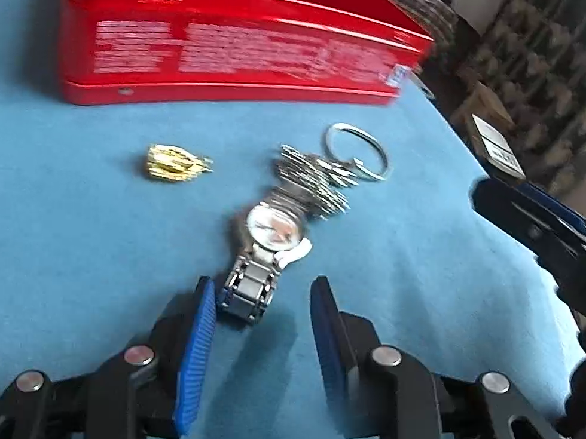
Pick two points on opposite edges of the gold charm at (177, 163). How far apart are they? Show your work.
Real size ~ 2.9 cm
Edge pixels: (146, 160), (210, 168)
Apparent size = sqrt((210 - 146)**2 + (168 - 160)**2) = 64 px
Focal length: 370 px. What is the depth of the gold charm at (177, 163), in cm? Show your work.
Depth = focal length * real size / apparent size = 370 * 2.9 / 64 = 16.8 cm
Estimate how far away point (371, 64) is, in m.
0.231
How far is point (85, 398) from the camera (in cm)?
6.3
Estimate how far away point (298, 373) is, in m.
0.120
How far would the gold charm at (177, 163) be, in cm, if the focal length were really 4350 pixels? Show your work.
Depth = focal length * real size / apparent size = 4350 * 2.9 / 64 = 197.1 cm
